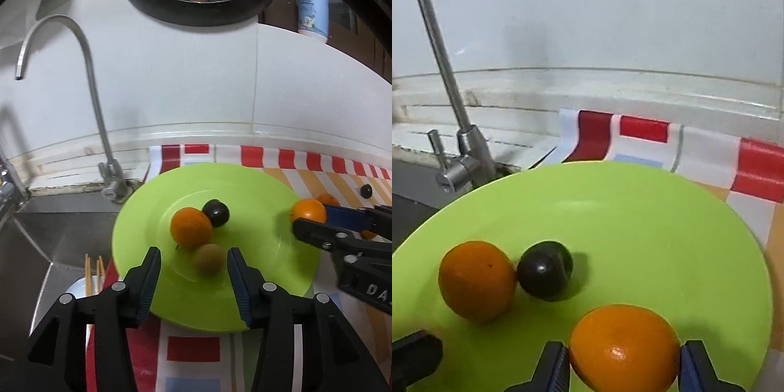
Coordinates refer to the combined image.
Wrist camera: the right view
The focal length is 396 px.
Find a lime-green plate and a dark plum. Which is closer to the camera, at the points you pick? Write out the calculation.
Lime-green plate: at (650, 215), depth: about 23.0 cm
Dark plum: at (545, 270), depth: about 18.9 cm
Comparison: 18.9 < 23.0
Closer to the camera: dark plum
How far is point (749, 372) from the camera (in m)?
0.143
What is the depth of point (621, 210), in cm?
24.0
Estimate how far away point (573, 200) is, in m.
0.252
